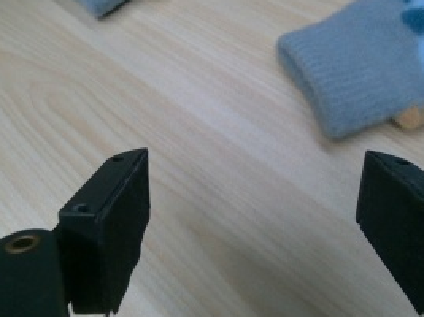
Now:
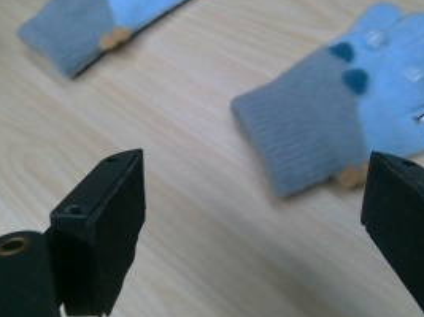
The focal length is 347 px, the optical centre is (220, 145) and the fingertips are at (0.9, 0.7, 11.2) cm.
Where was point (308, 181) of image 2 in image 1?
[367, 120]
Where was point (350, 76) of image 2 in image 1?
[411, 15]
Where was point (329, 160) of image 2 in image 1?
[390, 99]
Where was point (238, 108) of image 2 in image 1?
[287, 44]
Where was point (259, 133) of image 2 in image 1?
[312, 68]
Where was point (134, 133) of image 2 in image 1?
[168, 74]
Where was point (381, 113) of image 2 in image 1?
out of view
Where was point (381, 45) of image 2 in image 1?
out of view
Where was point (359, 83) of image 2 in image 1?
[421, 21]
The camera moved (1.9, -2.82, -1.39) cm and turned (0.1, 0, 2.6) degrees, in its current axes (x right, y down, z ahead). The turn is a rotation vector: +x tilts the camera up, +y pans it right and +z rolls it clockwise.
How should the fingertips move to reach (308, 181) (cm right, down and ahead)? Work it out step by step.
Match in image 1: (367, 120)
Lens distortion: small
Corrected for the turn = (367, 120) rotated by (-0.1, 0, -2.6) degrees = (366, 114)
Parallax in y = 114 - 181 = -67 px
Pixels from centre = 114 - 145 = -31 px
Depth = (focal length × move down - pixels from centre × move ahead) / parallax = (347 × (-2.82) - (-31) × (-1.39)) / (-67) = (-978.54 - 43.09) / (-67) = -1021.63 / (-67) = 15.2 cm
Right of the camera = (x - centre x) × depth / focal length = (308 - 220) × 15.2 / 347 = 3.9 cm
Down from the camera = (y - centre y) × depth / focal length = (181 - 145) × 15.2 / 347 = 1.6 cm
Offset = (right, down, depth) - fingertips = (3.9, 1.6, 15.2) - (0.9, 0.7, 11.2) = (3.0, 0.9, 4.0) cm
Would closing now pinch that exact spot? no
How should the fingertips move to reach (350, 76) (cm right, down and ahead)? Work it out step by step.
Match in image 1: (411, 15)
Lens distortion: small
Corrected for the turn = (411, 15) rotated by (-0.1, 0, -2.6) degrees = (405, 7)
Parallax in y = 7 - 76 = -69 px
Pixels from centre = 7 - 145 = -138 px
Depth = (focal length × move down - pixels from centre × move ahead) / parallax = (347 × (-2.82) - (-138) × (-1.39)) / (-69) = (-978.54 - 191.82) / (-69) = -1170.36 / (-69) = 17.0 cm
Right of the camera = (x - centre x) × depth / focal length = (350 - 220) × 17.0 / 347 = 6.4 cm
Down from the camera = (y - centre y) × depth / focal length = (76 - 145) × 17.0 / 347 = -3.4 cm
Offset = (right, down, depth) - fingertips = (6.4, -3.4, 17.0) - (0.9, 0.7, 11.2) = (5.5, -4.1, 5.8) cm
Would closing now pinch that exact spot? no
